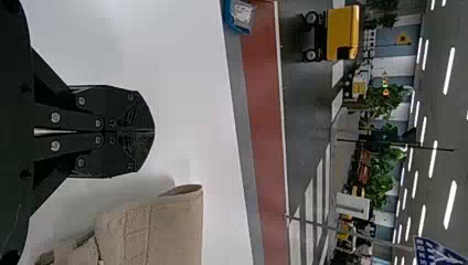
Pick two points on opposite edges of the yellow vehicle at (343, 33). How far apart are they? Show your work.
Real size ≈ 64.5 cm
Opposite edges: (315, 33), (359, 33)
Size in pixels = 359 − 315 = 44 px
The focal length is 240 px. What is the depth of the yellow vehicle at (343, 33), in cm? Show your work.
Depth = focal length × real size ÷ size in pixels = 240 × 64.5 ÷ 44 = 351.8 cm
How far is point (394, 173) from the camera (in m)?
11.015
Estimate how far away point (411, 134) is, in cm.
558.6
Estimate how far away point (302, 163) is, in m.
4.179
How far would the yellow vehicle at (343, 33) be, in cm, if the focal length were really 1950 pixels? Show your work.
Depth = focal length × real size ÷ size in pixels = 1950 × 64.5 ÷ 44 = 2858.5 cm
